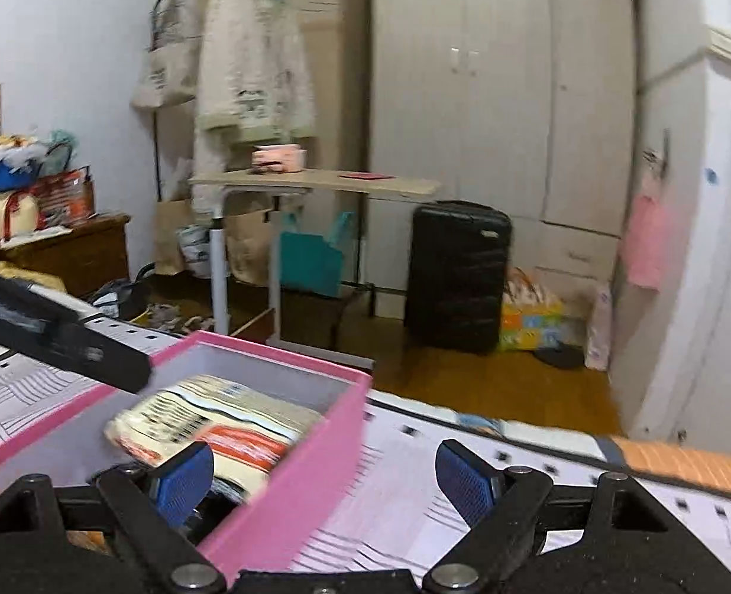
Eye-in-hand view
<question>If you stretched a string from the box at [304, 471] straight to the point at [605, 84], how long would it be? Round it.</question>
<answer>That's roughly 1.7m.</answer>
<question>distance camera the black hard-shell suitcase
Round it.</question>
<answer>The black hard-shell suitcase sits about 1.5m away.</answer>
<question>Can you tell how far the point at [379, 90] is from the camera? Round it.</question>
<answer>About 1.5m from the camera.</answer>
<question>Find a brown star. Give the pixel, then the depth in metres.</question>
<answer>I'd need a view that shows the brown star, and this one doesn't.</answer>
